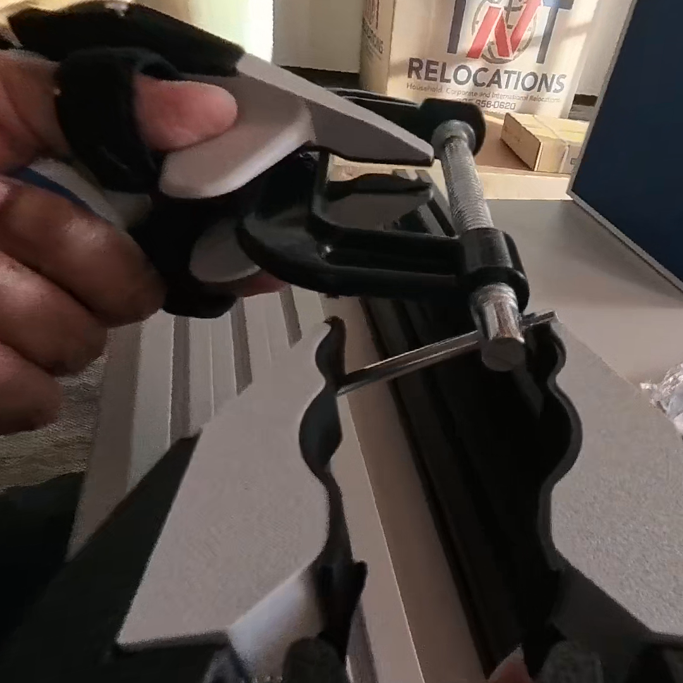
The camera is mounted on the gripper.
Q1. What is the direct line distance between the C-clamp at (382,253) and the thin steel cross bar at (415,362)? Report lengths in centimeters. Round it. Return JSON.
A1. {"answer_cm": 3}

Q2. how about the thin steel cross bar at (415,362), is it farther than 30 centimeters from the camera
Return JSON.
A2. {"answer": false}

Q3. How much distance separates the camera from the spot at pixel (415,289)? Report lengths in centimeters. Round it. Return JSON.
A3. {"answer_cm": 14}

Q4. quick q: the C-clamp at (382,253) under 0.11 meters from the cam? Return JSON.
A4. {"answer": false}

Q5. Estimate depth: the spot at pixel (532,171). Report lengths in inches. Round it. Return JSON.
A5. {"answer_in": 86}

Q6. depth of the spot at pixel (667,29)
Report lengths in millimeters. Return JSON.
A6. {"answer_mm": 400}

